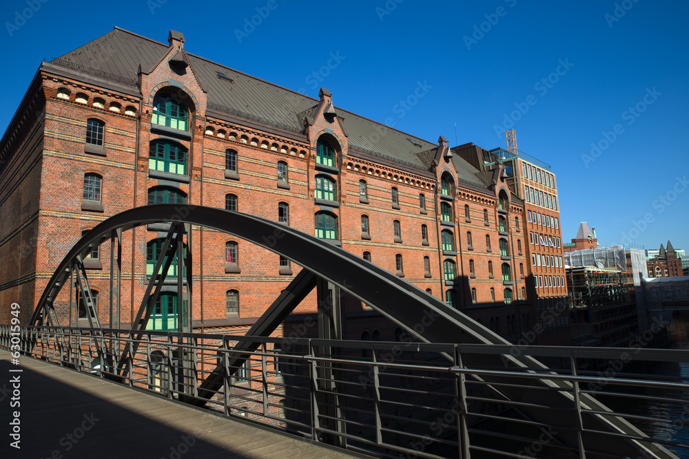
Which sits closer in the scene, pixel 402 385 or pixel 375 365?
pixel 375 365

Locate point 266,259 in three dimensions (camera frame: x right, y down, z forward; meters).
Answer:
(-3.45, 1.31, 20.20)

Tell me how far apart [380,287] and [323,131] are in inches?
756

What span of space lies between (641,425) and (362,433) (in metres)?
19.3

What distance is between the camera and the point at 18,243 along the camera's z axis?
60.8 feet

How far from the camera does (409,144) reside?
33438 mm

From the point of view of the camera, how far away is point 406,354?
2638cm

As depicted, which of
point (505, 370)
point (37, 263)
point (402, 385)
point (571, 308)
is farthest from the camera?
point (571, 308)

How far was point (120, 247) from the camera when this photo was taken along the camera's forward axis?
10.6 metres

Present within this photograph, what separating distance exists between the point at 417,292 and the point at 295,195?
17157 mm

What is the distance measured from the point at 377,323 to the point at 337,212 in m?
6.11

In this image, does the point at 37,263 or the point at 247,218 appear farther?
the point at 37,263

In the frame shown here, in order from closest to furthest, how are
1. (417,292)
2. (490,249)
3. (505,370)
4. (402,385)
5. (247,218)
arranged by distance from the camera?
(505,370) < (417,292) < (247,218) < (402,385) < (490,249)

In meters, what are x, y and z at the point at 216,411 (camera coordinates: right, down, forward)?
(-1.74, 2.47, 6.21)

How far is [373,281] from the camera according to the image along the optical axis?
4832 millimetres

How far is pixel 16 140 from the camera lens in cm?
1959

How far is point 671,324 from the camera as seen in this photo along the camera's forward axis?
70.2 metres

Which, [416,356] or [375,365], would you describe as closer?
[375,365]

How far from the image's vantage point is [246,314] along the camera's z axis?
19.0 m

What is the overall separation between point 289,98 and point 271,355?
2362 centimetres

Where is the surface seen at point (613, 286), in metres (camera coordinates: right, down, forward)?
(33.72, 7.17, 57.44)

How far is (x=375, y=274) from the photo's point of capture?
4793 millimetres

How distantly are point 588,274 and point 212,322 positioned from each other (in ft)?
161
